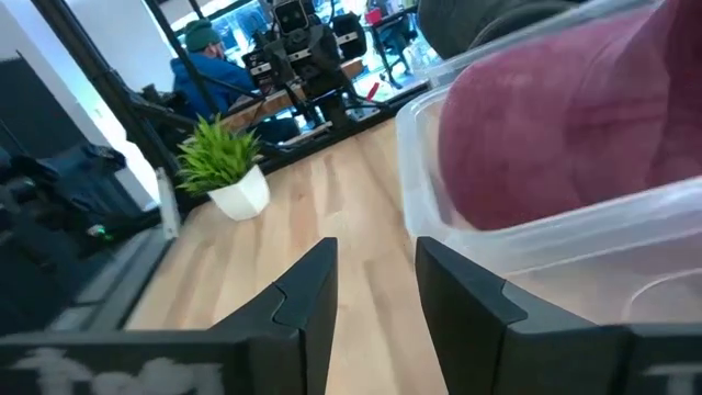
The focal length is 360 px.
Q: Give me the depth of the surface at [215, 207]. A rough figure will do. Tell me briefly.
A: Looks like 717 millimetres.
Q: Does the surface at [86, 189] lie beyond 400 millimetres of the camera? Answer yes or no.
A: Yes
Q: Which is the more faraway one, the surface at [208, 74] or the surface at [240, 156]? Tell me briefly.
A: Looks like the surface at [208, 74].
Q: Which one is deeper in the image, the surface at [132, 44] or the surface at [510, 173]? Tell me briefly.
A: Farther: the surface at [132, 44]
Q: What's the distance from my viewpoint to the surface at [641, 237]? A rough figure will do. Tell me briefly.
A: 130 millimetres.
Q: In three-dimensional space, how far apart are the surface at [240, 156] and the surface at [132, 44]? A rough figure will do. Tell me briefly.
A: Somewhere around 3401 millimetres.
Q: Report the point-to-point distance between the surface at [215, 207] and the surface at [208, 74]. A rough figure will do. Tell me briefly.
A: Estimated: 1526 millimetres.
